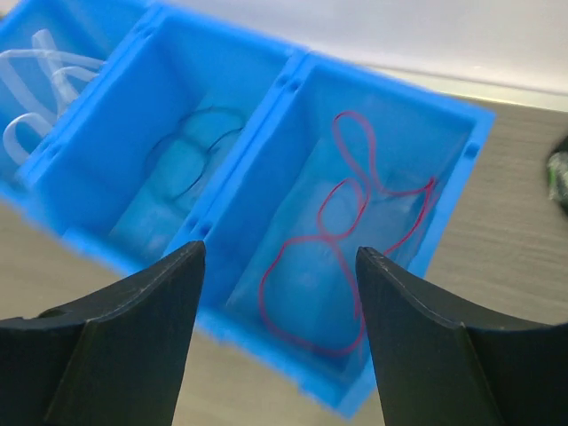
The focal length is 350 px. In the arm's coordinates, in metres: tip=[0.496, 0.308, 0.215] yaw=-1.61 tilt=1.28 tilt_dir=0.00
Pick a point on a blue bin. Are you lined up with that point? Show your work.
Blue bin: at (138, 163)
Spot straight below the gripper: (308, 311)
Gap right in the picture: about -0.174 m
Gap up in the picture: about 0.147 m
Picture right, in the arm's axes = (cos(yaw), sin(yaw)) = (cos(-1.61), sin(-1.61)) = (-0.039, -0.999)
Picture up, in the arm's axes = (-sin(yaw), cos(yaw)) = (0.999, -0.039)
Move = gap right * picture right + gap up * picture up = -0.174 * (-0.039, -0.999) + 0.147 * (0.999, -0.039) = (0.154, 0.168) m
New position = tip + move = (0.496, 0.308) + (0.154, 0.168) = (0.650, 0.476) m
Length of the move = sqrt(0.154^2 + 0.168^2) = 0.228 m
Lined up (within 0.02 m)? 0.228 >= 0.02, so no
